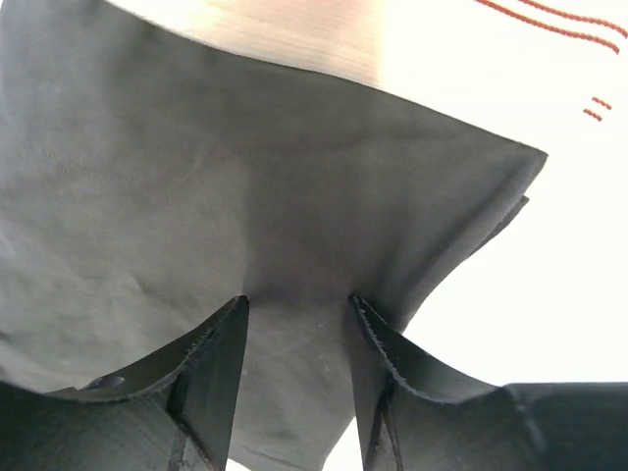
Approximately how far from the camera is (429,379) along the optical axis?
72 millimetres

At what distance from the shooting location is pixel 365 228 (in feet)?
0.43

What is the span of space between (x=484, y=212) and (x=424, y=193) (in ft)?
0.07

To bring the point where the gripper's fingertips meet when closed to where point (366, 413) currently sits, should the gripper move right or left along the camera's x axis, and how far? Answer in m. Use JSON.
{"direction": "right", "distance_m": 0.020}

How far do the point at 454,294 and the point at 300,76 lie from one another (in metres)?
0.09

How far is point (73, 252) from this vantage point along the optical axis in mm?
156

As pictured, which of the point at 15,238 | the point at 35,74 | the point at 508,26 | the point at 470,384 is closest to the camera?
the point at 470,384

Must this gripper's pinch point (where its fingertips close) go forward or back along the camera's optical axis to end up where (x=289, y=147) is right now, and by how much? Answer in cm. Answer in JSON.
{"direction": "back", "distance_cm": 2.1}

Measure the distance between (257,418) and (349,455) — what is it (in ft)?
0.15

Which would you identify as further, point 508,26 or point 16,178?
point 16,178

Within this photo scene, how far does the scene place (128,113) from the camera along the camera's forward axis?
0.13 m

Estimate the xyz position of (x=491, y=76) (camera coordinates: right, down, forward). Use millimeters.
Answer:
(50, -48, 111)

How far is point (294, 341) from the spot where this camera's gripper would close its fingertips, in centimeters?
1.9

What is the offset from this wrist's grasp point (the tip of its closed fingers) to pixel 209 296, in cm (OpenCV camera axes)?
(-3.6, -0.1, 0.5)

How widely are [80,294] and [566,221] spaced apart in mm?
192

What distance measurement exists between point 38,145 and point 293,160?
0.10 m

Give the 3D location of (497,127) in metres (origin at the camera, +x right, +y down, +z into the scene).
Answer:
(0.054, -0.034, 0.116)

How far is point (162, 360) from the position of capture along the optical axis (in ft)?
0.28

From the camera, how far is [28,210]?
0.15m

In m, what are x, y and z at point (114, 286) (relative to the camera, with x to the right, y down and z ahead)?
(-0.087, 0.020, 0.160)

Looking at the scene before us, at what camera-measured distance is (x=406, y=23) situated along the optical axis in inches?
4.28

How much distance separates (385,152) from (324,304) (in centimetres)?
6.1

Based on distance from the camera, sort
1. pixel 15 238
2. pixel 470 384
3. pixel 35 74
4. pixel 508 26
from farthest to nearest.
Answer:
pixel 15 238 → pixel 35 74 → pixel 508 26 → pixel 470 384

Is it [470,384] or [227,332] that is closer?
[470,384]

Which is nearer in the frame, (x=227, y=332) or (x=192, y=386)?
(x=192, y=386)

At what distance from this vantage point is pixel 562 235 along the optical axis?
127mm

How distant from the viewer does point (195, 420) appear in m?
0.08
